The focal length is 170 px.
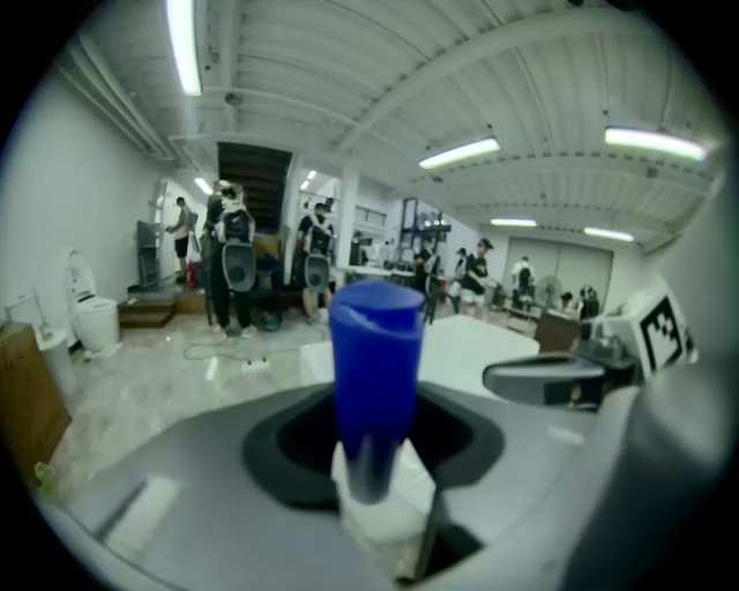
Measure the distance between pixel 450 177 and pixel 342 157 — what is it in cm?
201.9

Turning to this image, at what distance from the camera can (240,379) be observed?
105.9 centimetres

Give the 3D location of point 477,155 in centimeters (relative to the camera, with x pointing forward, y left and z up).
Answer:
(192.8, -159.4, 210.6)

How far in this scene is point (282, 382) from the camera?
114.6cm

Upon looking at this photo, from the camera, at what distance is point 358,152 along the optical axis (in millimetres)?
2475

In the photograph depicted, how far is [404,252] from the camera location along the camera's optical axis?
196.81 inches

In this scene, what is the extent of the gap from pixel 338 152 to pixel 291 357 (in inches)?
118.73

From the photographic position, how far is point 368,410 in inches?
2.45

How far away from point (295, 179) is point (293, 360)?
270.8cm

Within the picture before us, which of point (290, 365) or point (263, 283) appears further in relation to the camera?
point (263, 283)

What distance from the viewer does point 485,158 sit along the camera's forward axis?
194.5 cm

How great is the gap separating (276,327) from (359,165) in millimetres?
2912

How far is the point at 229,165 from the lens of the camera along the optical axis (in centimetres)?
201.0

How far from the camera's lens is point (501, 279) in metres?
4.837

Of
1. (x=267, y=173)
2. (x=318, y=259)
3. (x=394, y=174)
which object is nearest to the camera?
(x=318, y=259)

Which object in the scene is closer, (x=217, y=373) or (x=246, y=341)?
(x=217, y=373)

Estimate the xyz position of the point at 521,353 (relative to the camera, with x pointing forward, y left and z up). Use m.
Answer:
(0.857, -0.941, -0.361)
